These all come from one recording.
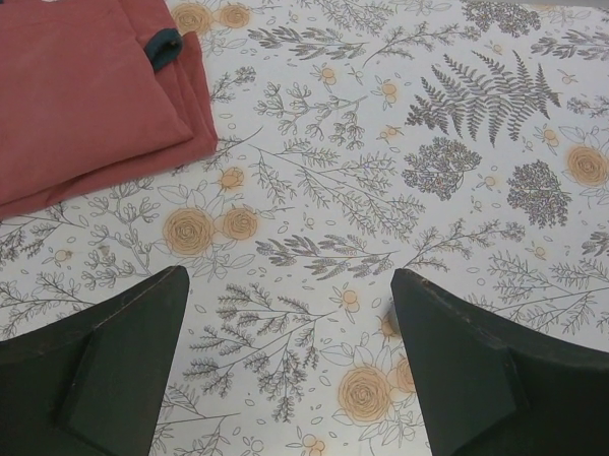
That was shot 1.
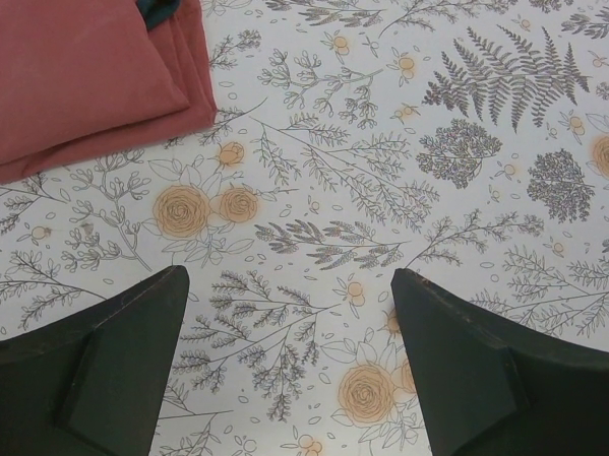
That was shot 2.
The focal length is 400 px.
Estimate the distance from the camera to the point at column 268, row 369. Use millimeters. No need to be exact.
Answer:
270 mm
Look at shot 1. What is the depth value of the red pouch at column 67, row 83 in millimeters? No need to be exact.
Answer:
302 mm
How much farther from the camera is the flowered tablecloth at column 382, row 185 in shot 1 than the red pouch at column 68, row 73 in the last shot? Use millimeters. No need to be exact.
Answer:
81 mm
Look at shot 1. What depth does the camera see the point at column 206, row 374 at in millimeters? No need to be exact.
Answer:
287 mm
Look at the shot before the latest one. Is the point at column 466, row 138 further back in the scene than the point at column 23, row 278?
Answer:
yep
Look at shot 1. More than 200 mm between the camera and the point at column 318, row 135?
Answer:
yep
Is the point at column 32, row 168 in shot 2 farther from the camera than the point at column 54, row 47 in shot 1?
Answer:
nope
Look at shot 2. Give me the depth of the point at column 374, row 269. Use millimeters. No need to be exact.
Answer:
295 mm
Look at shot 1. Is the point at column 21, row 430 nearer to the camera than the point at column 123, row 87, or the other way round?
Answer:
the point at column 21, row 430
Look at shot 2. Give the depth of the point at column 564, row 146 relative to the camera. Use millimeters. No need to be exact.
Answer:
340 mm
